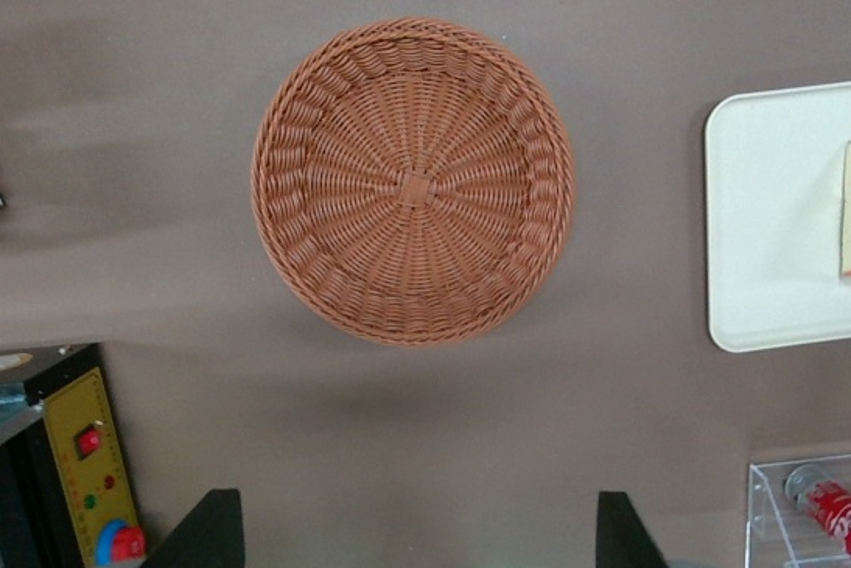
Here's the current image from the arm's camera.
From this photo, how wide is the basket @ (411,170) in mm? A rough figure will do. 288 millimeters.
